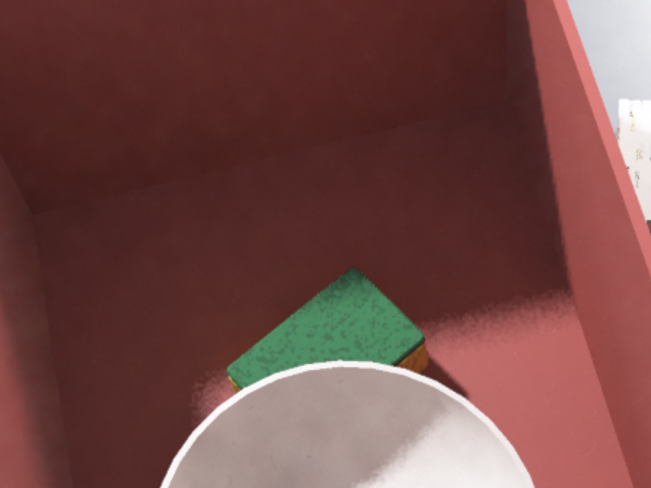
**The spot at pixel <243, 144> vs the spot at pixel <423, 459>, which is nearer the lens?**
spot at pixel <423, 459>

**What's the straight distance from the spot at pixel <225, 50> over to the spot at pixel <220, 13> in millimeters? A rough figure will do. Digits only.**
32

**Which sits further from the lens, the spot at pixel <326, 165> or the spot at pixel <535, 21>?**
spot at pixel <326, 165>

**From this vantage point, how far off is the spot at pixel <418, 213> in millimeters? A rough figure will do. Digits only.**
991

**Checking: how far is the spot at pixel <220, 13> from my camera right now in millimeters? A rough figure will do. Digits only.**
891

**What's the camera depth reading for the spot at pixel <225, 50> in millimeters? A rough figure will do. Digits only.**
919

